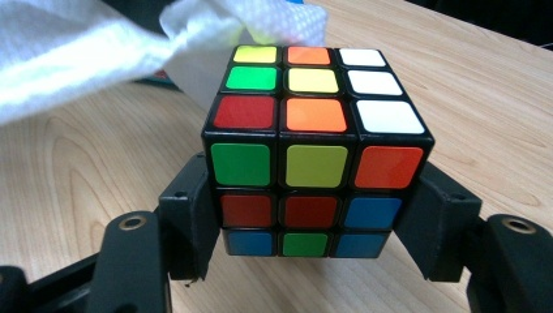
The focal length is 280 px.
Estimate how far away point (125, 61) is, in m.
0.092
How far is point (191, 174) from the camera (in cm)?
8.0
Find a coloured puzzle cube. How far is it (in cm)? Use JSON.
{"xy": [317, 137], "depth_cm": 6.9}
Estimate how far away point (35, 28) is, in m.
0.091
